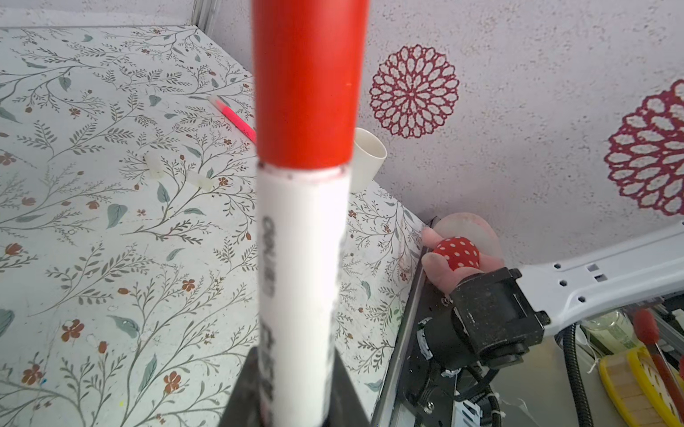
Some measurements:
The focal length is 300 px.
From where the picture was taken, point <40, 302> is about 0.23 meters away.
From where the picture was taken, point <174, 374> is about 0.26 meters away.
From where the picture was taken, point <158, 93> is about 0.45 meters away.
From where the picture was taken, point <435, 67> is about 0.58 meters away.
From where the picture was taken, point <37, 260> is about 0.24 meters away.
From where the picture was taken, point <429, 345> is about 0.44 meters away.
